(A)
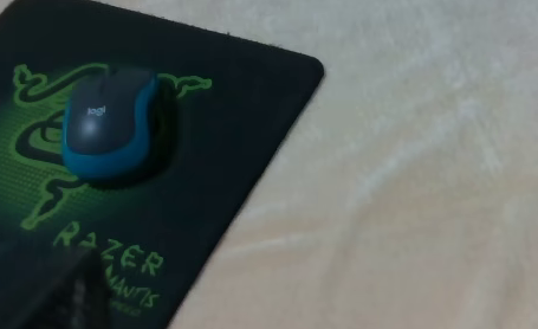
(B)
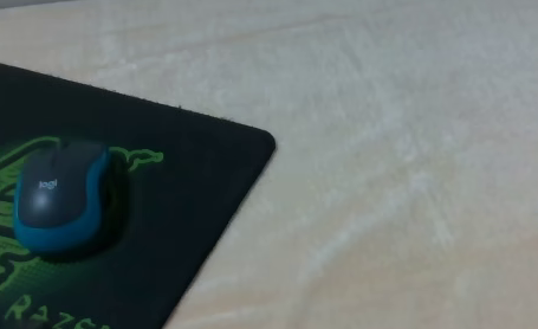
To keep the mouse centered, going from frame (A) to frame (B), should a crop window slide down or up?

down

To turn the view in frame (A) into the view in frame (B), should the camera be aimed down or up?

up

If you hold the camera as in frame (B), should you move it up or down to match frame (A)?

down

